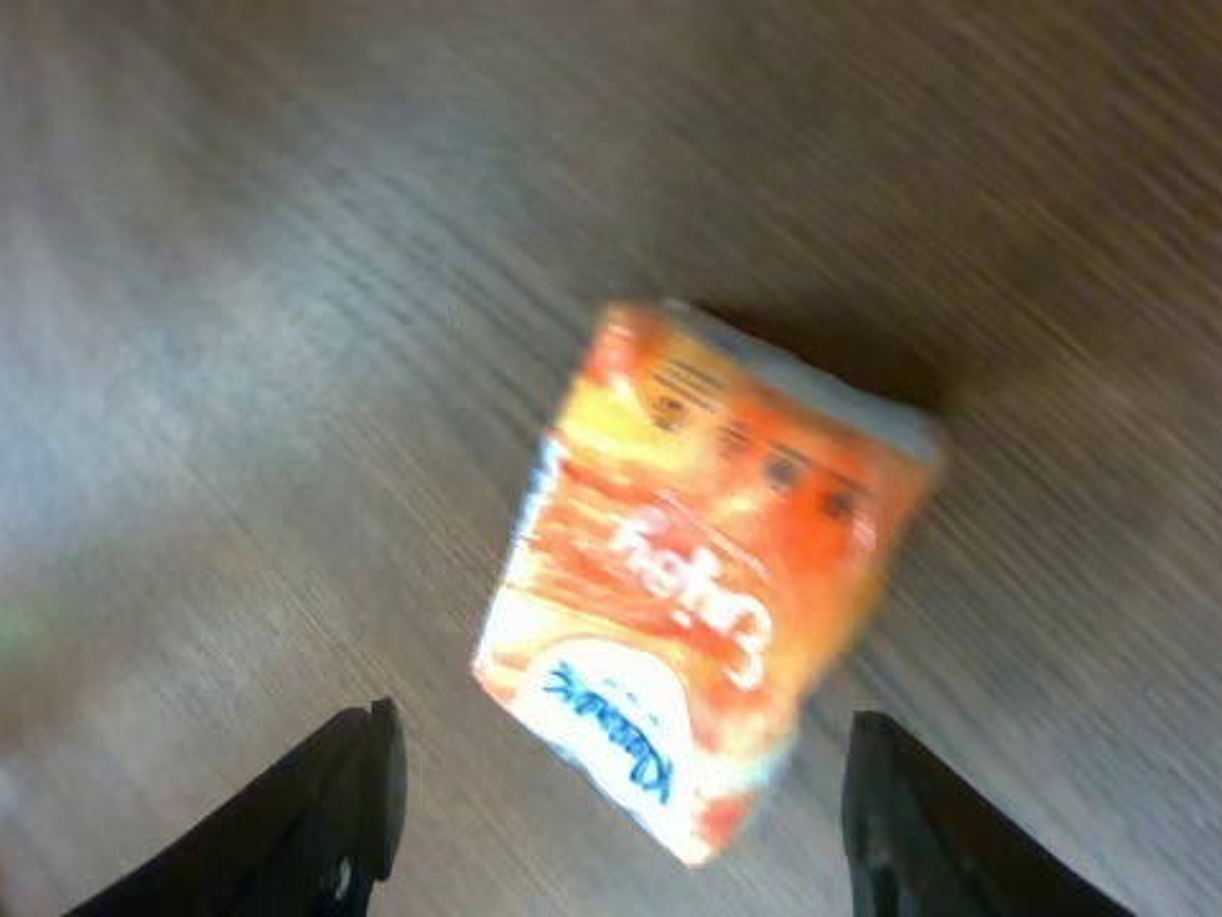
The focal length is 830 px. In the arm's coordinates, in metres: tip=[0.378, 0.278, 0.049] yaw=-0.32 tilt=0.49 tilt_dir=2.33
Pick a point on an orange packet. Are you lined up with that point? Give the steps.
Orange packet: at (729, 485)
Spot straight below the gripper: (677, 667)
Error right in the image ≈ 0.006 m
Error up in the image ≈ 0.026 m
Image right, in the arm's axes = (cos(yaw), sin(yaw)) = (cos(-0.32), sin(-0.32)) = (0.949, -0.315)
Image up, in the arm's axes = (-sin(yaw), cos(yaw)) = (0.315, 0.949)
Move = error right × image right + error up × image up = 0.006 × (0.949, -0.315) + 0.026 × (0.315, 0.949) = (0.014, 0.023) m
Goal = tip + move = (0.378, 0.278) + (0.014, 0.023) = (0.392, 0.301) m
Length of the move = √(0.014² + 0.023²) = 0.027 m
Lined up (within 0.02 m)? 0.027 ≥ 0.02, so no
